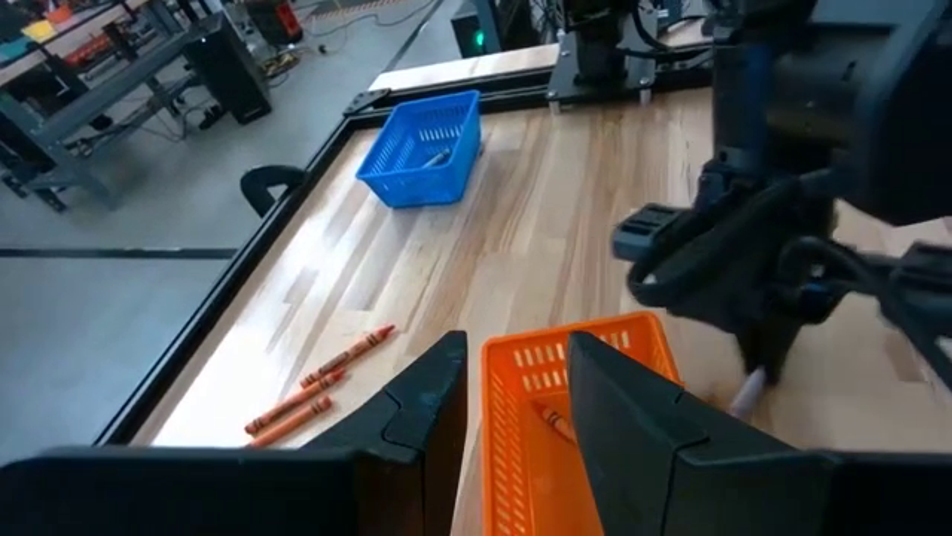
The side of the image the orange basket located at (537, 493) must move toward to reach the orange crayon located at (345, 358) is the left.
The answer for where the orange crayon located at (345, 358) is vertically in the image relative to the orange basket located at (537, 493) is up.
